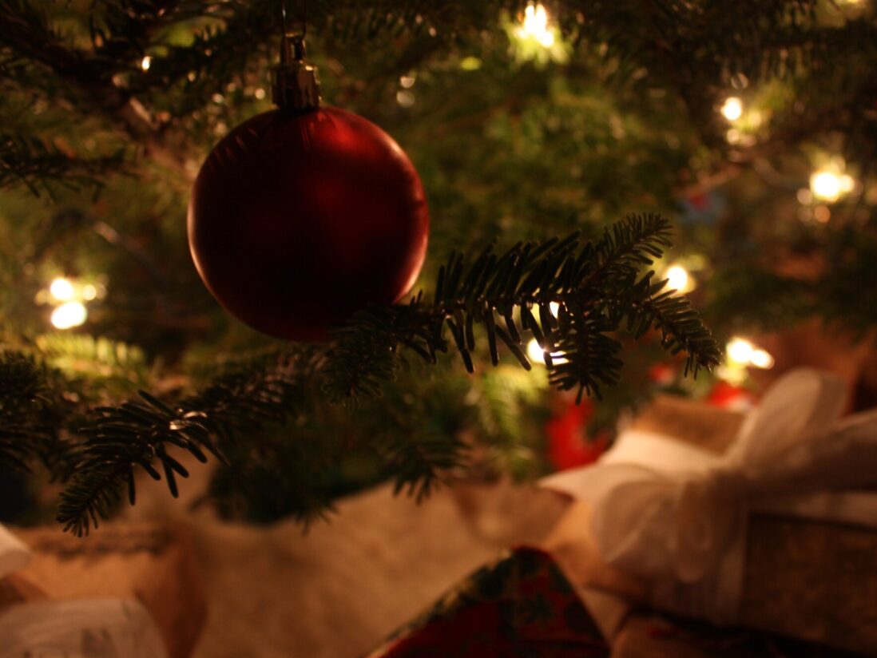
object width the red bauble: 6.4 cm
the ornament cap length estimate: 2.2 cm
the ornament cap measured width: 1.3 cm
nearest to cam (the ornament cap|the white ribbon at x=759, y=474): the ornament cap
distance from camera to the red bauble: 24.5 cm
